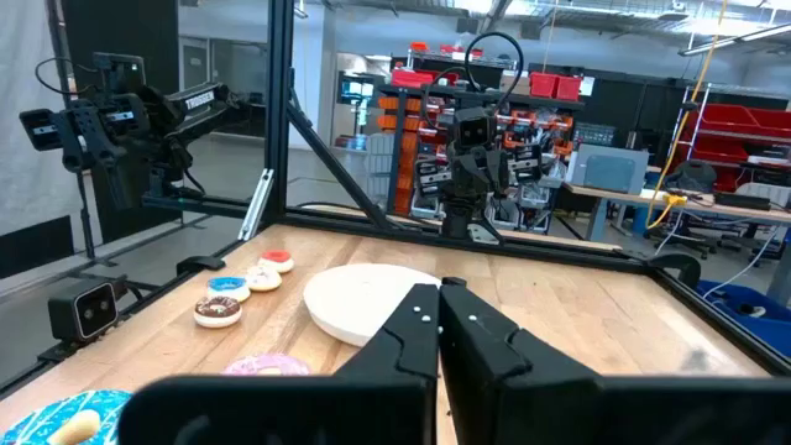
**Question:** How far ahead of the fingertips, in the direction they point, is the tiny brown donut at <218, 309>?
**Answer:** 11.0 inches

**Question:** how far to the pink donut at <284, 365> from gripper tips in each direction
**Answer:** 4.2 inches left; 6.9 inches down; 7.1 inches forward

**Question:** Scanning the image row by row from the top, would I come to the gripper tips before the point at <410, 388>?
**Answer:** yes

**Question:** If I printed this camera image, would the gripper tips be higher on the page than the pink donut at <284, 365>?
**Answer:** yes

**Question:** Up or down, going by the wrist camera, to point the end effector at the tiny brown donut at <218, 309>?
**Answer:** down

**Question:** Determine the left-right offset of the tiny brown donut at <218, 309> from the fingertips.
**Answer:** 8.2 inches left

